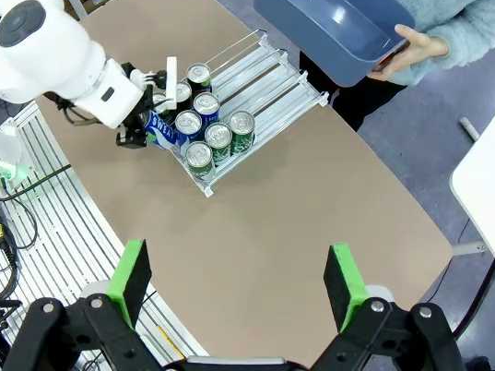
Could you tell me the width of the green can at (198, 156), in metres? 0.05 m.
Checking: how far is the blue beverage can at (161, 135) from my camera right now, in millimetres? 635 mm.
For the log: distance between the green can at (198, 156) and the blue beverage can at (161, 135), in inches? 3 in.
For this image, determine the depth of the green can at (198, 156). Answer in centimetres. 62 cm.
